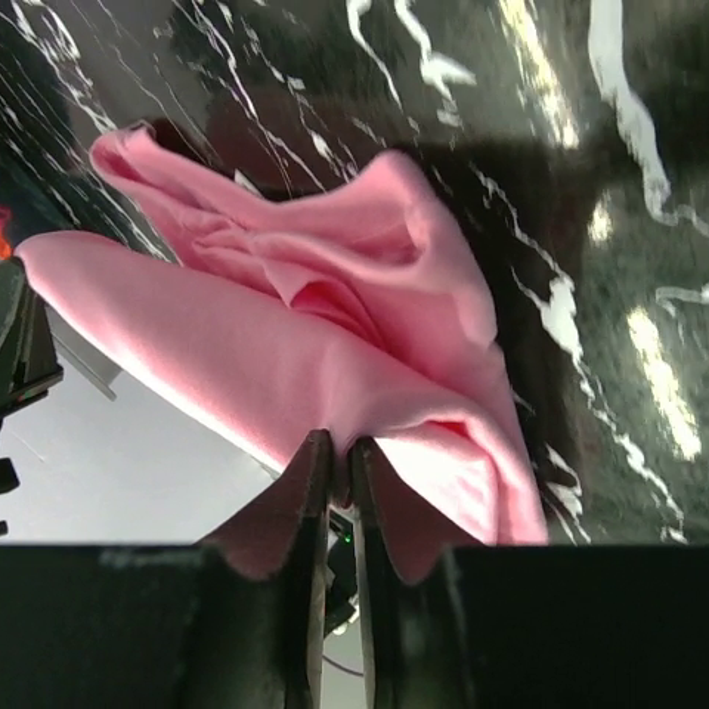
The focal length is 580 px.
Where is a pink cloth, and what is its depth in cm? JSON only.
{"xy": [336, 310], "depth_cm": 18.8}
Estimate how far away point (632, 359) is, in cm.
14.5
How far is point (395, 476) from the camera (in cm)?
10.5
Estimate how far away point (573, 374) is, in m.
0.167
